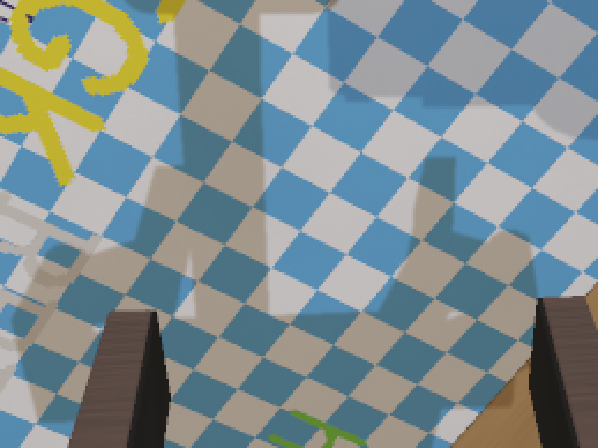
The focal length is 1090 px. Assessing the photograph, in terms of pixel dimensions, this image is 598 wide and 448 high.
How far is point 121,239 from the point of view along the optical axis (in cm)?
23.1

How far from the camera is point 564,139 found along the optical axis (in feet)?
0.71

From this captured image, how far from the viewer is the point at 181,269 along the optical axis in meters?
0.24

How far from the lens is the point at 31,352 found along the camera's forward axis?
0.25 meters

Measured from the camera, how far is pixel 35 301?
0.792 ft

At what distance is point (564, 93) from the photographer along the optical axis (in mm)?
209
